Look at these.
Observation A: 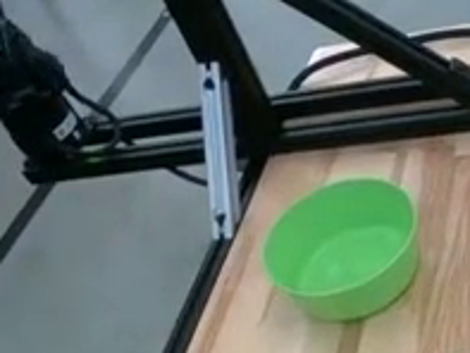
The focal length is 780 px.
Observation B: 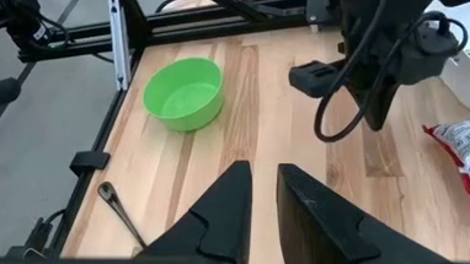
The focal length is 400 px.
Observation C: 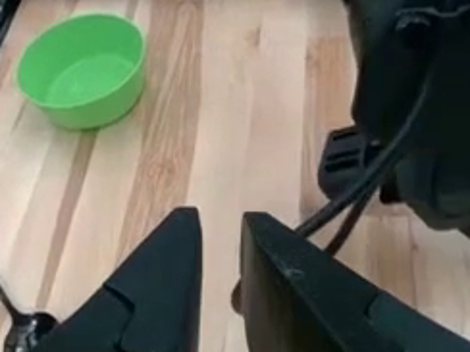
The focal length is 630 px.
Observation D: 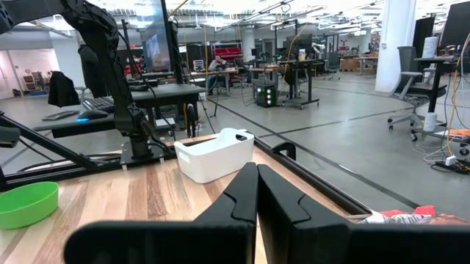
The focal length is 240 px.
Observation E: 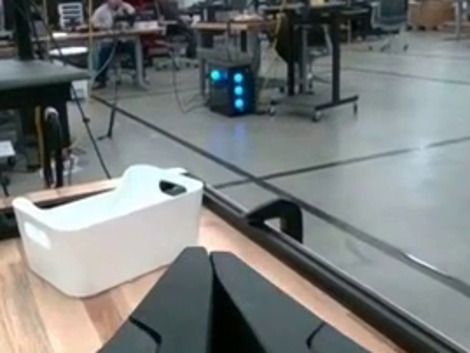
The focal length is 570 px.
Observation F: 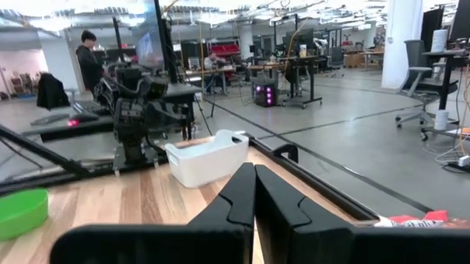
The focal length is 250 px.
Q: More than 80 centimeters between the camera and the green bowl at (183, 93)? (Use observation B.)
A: no
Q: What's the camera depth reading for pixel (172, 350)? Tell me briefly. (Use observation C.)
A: About 6.2 centimeters from the camera.
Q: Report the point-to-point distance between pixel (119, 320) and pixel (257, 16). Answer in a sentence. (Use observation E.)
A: It's about 475.1 centimeters.
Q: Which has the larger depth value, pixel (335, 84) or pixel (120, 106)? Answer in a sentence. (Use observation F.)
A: Pixel (335, 84) lies farther out.
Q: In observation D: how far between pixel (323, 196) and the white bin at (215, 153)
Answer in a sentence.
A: That's roughly 26.1 centimeters.
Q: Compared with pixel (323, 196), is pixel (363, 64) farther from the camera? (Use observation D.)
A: yes
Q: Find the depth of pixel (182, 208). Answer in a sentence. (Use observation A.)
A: That's 230.4 centimeters.
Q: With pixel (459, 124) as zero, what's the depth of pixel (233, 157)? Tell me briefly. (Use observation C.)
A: 24.4 centimeters more distance.
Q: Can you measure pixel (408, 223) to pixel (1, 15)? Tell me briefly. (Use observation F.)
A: ~629.7 centimeters
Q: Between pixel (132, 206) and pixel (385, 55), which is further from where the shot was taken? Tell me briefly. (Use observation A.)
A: Looks like pixel (132, 206).
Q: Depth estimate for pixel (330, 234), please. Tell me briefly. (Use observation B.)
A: Maybe 6.7 centimeters.
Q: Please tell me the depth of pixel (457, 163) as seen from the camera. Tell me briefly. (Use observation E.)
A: Estimated at 382.9 centimeters.
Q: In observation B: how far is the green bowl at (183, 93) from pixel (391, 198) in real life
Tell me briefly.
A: ~33.2 centimeters
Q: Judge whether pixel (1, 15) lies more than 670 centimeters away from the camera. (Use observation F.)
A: no
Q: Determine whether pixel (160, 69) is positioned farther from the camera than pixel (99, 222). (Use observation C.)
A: yes
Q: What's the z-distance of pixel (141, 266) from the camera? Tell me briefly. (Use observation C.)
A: 8.0 centimeters, roughly.
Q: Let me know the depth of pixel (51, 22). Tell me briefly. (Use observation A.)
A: 379.4 centimeters from the camera.
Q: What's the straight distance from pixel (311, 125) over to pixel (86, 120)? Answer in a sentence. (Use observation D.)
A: It comes to 330.7 centimeters.
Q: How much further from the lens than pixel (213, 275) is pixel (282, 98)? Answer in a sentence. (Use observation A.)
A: That's about 12.3 centimeters.
